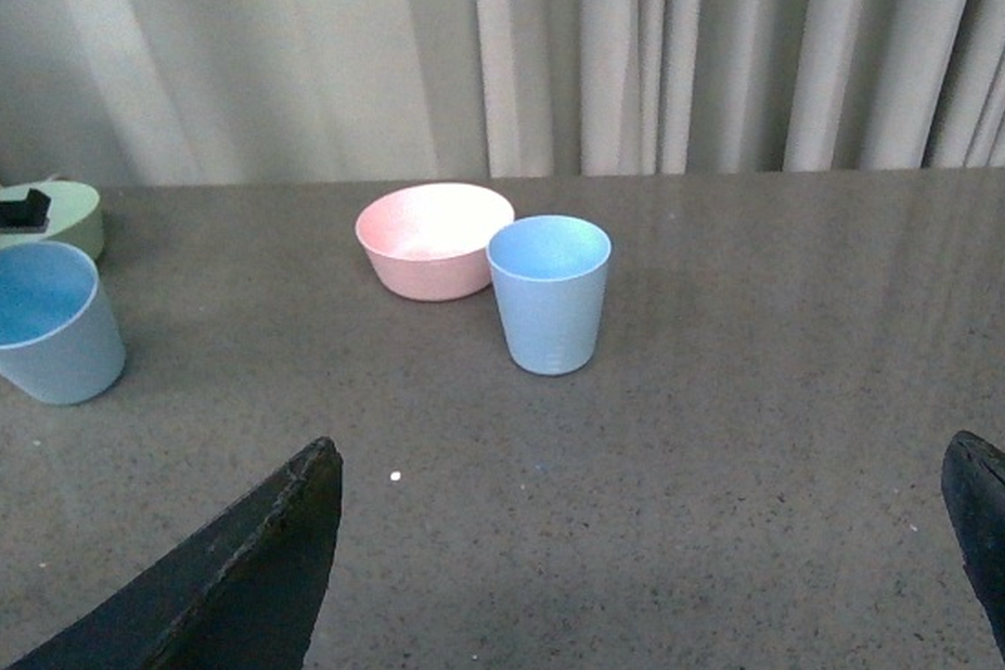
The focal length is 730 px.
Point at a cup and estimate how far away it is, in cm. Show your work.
Location: (549, 260)
Edges: (529, 372), (554, 215)
Apparent size = sqrt((554 - 529)^2 + (372 - 215)^2) = 159 px
Actual size ≈ 10.4 cm
Depth = focal length * actual size / apparent size = 730 * 10.4 / 159 = 47.7 cm
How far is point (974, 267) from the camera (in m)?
0.583
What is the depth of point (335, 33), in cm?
65.0
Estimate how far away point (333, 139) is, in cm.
71.7
